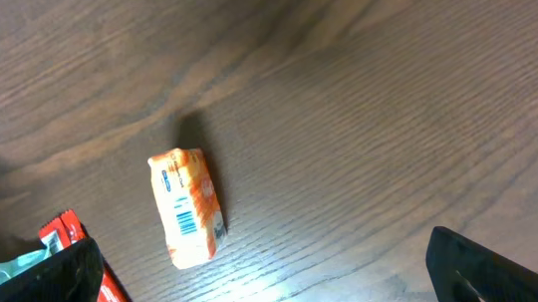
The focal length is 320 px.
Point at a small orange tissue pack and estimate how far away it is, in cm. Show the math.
Pixel: (187, 204)
Edges: (174, 150), (202, 262)
Apparent span = √((202 − 174)² + (262 − 150)²) = 115 px
True span ≈ 7.4 cm
Depth = focal length × true span ÷ apparent span = 320 × 7.4 ÷ 115 = 20.6 cm
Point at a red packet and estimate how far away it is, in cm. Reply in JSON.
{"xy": [62, 232], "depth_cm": 26.6}
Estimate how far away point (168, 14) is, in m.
0.26
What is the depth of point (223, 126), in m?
0.26
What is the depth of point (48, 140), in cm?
27.0
